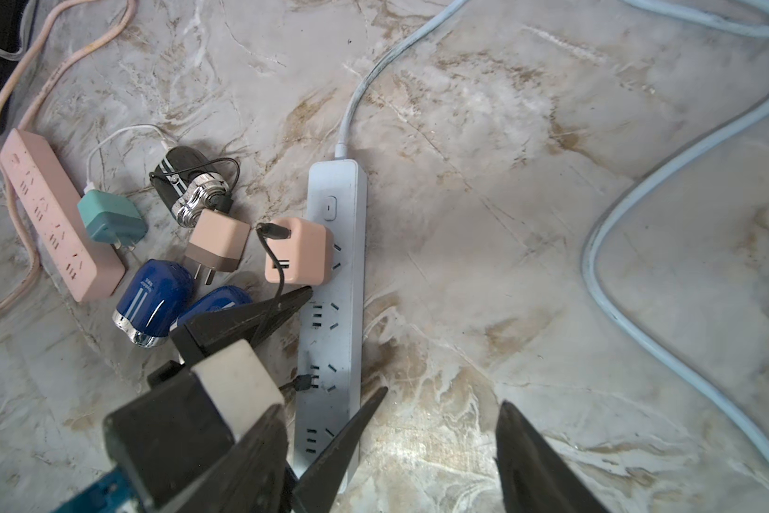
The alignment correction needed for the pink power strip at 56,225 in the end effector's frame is 14 in left and 2 in down.
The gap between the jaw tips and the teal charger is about 14 in.
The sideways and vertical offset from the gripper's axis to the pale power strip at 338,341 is 2 in left and 3 in down.
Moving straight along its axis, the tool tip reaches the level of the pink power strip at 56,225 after 9 in.
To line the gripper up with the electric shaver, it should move 7 in left and 0 in up.
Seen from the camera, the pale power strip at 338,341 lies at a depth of 9 in.
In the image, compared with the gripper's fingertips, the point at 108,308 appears higher.
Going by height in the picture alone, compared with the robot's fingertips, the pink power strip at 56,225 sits higher.
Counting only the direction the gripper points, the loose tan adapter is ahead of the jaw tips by 7 in.
